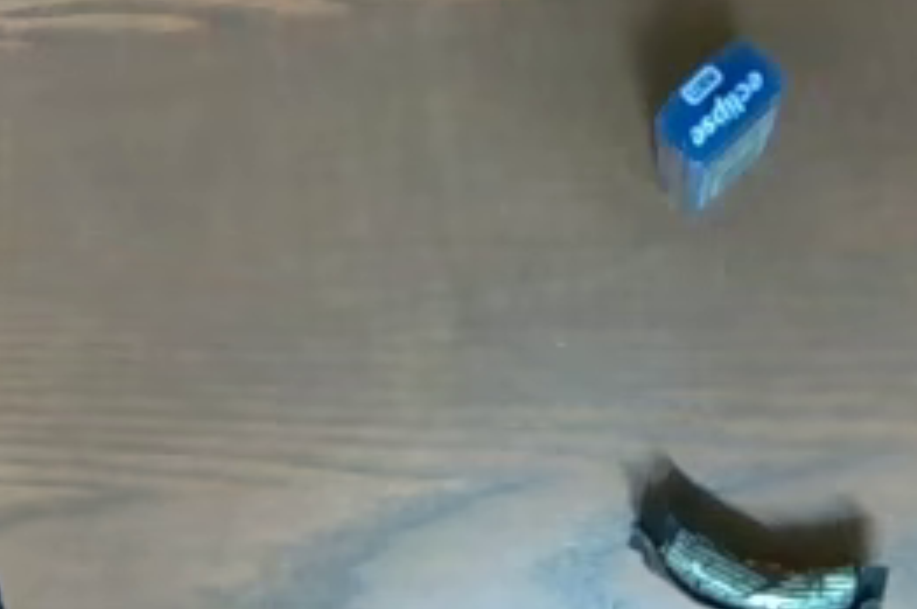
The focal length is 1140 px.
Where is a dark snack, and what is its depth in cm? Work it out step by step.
Pixel: (785, 575)
Edges: (637, 523), (883, 590)
Apparent size = sqrt((883 - 637)^2 + (590 - 523)^2) = 255 px
Real size ≈ 7.8 cm
Depth = focal length * real size / apparent size = 1140 * 7.8 / 255 = 34.9 cm
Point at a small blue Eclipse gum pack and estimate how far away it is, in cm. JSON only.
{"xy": [715, 120], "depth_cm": 33.8}
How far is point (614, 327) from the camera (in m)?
0.41
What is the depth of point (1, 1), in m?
0.47
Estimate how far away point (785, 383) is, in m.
0.39
